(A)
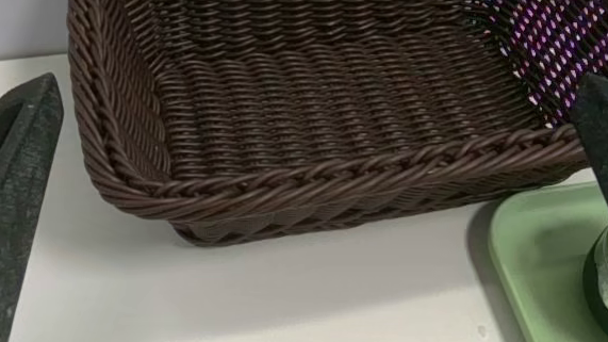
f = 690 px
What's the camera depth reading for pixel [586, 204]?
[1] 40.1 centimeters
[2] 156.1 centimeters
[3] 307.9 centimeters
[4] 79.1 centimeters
1
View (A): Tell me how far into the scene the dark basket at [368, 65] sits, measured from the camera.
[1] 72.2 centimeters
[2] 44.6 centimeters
2
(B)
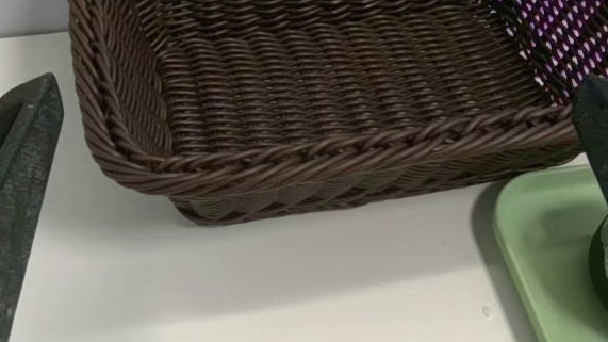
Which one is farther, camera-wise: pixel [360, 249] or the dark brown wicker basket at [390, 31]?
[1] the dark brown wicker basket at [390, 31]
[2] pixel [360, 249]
1
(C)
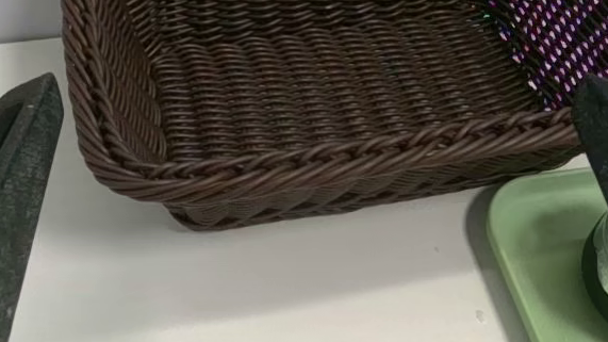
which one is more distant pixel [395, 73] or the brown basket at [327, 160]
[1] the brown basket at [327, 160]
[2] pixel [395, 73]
2
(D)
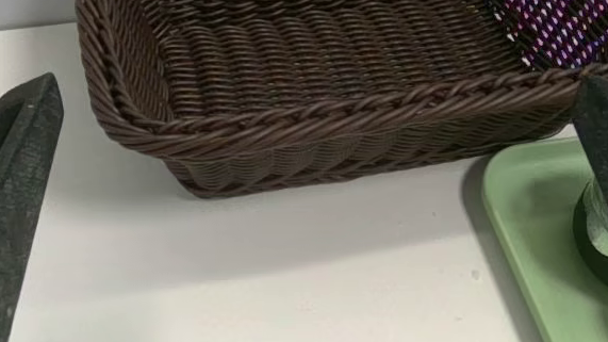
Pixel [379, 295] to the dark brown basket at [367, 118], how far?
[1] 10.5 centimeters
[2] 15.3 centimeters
1
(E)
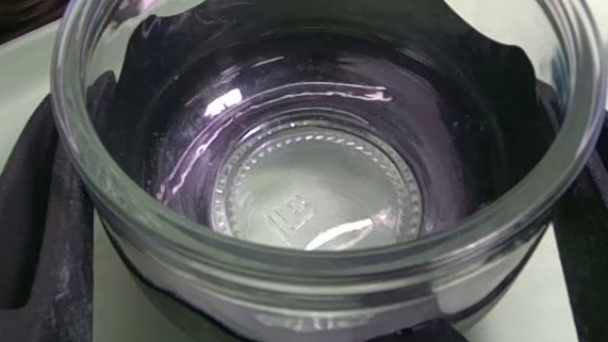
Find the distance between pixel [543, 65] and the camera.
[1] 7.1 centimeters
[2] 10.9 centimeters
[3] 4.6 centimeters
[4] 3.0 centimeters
2
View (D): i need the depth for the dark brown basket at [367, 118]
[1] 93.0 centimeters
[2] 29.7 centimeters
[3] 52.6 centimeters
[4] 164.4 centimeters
2
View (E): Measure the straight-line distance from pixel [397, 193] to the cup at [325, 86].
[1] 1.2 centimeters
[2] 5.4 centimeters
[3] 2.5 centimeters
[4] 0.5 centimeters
3
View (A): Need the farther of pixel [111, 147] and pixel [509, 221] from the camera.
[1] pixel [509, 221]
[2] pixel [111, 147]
1
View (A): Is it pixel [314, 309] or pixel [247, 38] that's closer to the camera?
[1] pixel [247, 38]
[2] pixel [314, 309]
2
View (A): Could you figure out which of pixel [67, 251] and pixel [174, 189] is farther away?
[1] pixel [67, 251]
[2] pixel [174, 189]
1
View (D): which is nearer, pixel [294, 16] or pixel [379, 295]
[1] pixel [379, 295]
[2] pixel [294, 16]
1
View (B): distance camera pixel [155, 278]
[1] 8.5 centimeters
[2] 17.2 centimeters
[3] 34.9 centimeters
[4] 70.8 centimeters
3
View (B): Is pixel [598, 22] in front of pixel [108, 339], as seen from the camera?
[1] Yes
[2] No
2
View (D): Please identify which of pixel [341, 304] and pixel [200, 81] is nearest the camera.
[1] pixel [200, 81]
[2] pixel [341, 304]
2
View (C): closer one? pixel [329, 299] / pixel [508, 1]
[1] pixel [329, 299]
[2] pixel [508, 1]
1
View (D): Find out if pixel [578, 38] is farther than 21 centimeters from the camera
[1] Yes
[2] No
1
